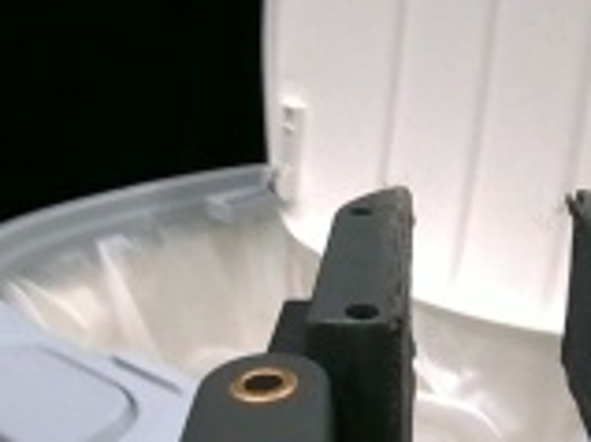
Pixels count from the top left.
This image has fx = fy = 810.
- the lid seen at (533, 13) depth (from camera): 23 centimeters.
- estimated depth of the spot at (61, 339): 17 centimeters.
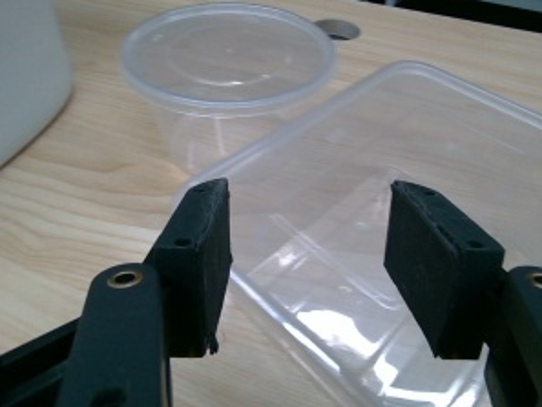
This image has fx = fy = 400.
- the light wooden bench seen at (8, 245) depth (from camera): 21 centimeters.
- estimated depth of the spot at (41, 382): 6 centimeters.
